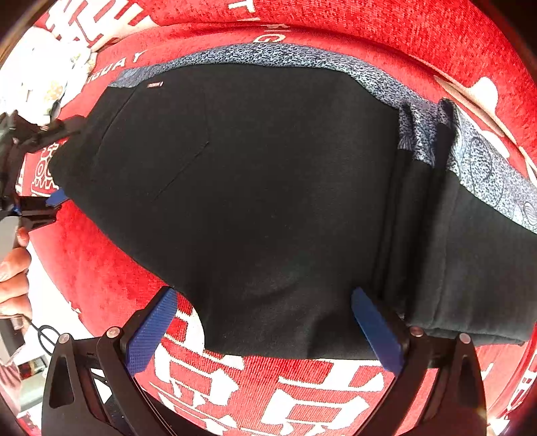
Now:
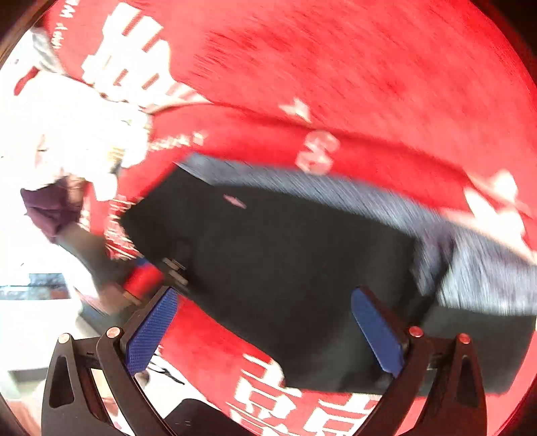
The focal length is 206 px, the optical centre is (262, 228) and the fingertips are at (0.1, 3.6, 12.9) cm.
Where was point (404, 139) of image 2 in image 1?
[364, 22]
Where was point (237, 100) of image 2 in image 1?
[183, 9]
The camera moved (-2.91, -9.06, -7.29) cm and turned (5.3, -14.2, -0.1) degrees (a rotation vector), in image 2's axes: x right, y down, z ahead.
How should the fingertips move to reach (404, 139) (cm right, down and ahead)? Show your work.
In image 1: (364, 22)
Lens distortion: too large to triangulate
Depth by eye: about 15.4 cm
Right of the camera: about 14.0 cm
Down from the camera: about -8.8 cm
From the fingertips = (right, down, depth) - fingertips = (14.0, -8.8, 15.4) - (0.1, 3.6, 12.9) = (13.9, -12.4, 2.5) cm
Would closing now pinch that exact spot? no
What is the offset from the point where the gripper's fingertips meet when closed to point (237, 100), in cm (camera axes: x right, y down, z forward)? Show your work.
In image 1: (183, 9)
Lens distortion: too large to triangulate
Depth by eye: about 25.1 cm
Right of the camera: about -3.6 cm
Down from the camera: about -18.4 cm
From the fingertips = (right, down, depth) - fingertips = (-3.6, -18.4, 25.1) - (0.1, 3.6, 12.9) = (-3.7, -22.0, 12.2) cm
Would closing now pinch that exact spot? no
